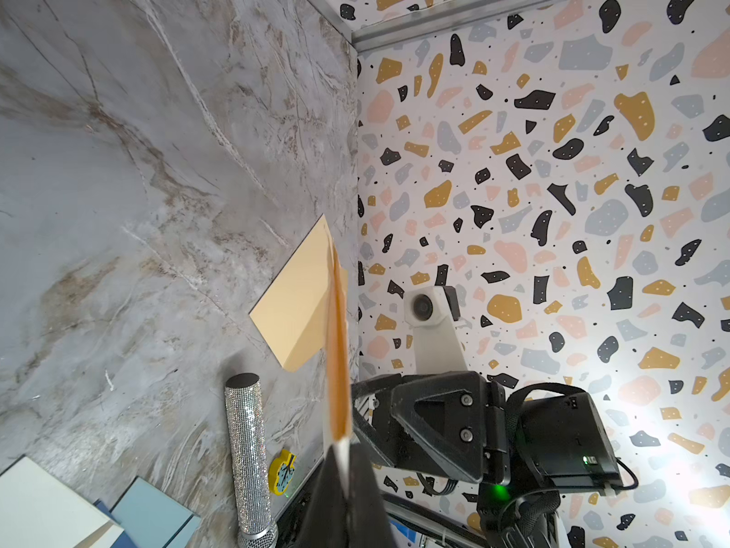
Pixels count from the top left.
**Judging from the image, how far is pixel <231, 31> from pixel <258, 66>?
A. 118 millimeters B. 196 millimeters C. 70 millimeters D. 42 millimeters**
D.

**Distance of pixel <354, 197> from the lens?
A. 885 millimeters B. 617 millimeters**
B.

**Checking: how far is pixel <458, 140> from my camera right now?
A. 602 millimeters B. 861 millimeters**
A.

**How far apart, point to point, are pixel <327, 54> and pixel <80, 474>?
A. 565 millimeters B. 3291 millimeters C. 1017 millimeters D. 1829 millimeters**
A.

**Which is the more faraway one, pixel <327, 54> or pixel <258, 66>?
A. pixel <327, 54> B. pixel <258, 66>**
A.

